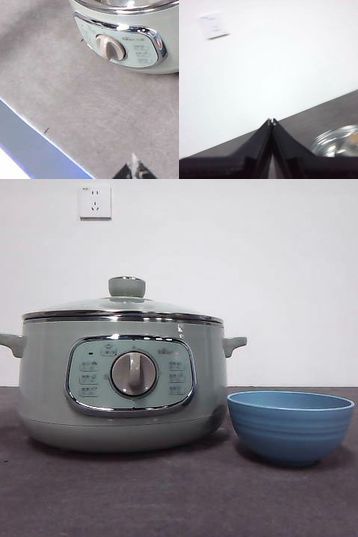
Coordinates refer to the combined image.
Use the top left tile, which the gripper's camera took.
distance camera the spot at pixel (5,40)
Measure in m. 0.580 m or so.
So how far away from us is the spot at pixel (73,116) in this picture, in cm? 44.8 cm or so.
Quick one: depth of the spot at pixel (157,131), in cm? 38.5 cm, roughly.
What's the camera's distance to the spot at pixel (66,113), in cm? 45.5 cm from the camera.
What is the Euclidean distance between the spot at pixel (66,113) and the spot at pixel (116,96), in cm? About 7.9 cm, straight-line.
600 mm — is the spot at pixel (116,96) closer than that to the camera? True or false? true
